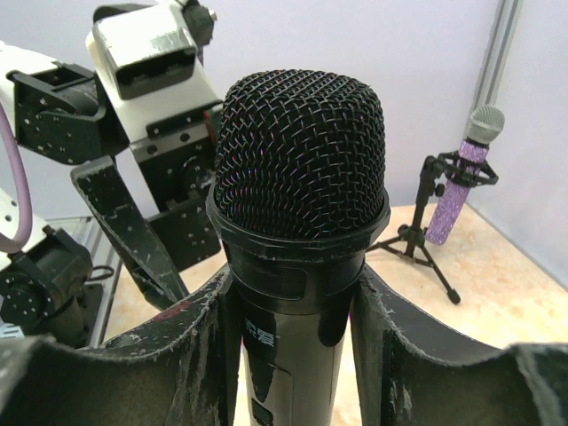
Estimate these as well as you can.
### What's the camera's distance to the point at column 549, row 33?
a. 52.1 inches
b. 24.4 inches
b

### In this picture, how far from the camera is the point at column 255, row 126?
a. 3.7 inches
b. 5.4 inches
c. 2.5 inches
a

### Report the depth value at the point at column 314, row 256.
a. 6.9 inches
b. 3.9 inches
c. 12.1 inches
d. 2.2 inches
b

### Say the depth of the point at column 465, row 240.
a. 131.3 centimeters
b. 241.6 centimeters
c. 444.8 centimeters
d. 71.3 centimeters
d

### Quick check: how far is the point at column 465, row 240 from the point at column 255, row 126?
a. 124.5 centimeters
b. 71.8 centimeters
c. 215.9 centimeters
b

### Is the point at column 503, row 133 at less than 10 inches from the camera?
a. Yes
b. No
b

